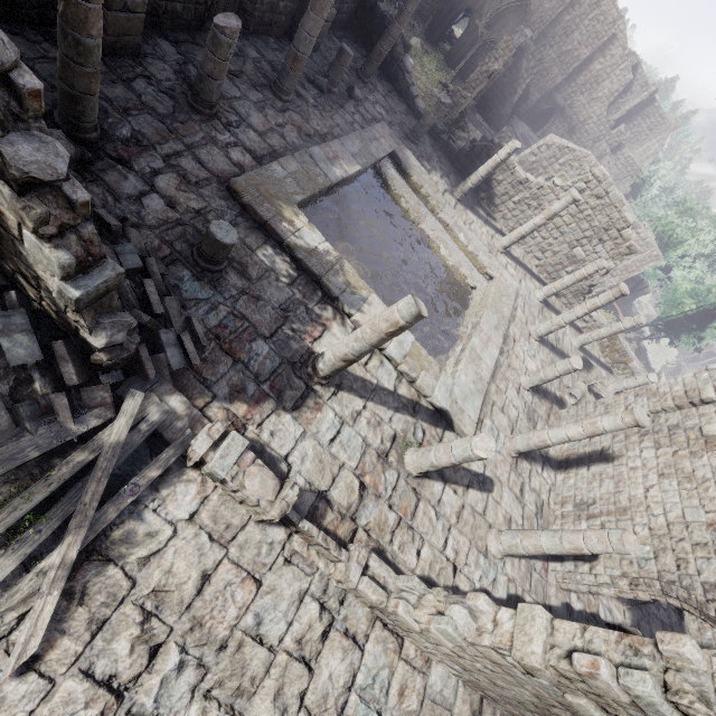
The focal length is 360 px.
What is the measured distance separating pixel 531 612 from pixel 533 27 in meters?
51.5

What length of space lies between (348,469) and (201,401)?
3449 mm

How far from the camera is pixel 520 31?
30.3 m

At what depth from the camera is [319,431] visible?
7.88 m

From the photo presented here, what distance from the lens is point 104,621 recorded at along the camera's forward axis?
477cm

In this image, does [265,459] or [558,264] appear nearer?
[265,459]

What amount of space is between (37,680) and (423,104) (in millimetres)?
23576

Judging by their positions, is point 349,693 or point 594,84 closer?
point 349,693

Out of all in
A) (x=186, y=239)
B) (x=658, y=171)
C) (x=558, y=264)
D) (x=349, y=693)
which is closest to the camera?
(x=349, y=693)

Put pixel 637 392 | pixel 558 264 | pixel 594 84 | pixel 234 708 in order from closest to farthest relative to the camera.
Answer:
pixel 234 708 < pixel 637 392 < pixel 558 264 < pixel 594 84

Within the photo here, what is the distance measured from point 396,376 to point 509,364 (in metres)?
6.65

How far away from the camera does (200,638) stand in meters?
5.32

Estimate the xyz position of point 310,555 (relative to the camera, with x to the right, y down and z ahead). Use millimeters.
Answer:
(-899, 3732, 6766)

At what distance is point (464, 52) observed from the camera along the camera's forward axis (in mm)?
39938

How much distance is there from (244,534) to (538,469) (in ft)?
35.8

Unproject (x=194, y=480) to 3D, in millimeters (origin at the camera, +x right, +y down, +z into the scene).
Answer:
(-2765, 2066, 6039)

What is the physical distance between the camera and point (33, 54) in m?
7.22

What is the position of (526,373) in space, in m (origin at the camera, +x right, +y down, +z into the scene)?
(7.07, 0.63, 15.03)

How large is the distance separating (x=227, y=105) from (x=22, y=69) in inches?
326

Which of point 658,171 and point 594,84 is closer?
point 594,84

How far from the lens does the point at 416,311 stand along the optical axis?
5.95m

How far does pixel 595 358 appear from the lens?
70.3 feet

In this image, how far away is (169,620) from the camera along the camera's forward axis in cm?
518
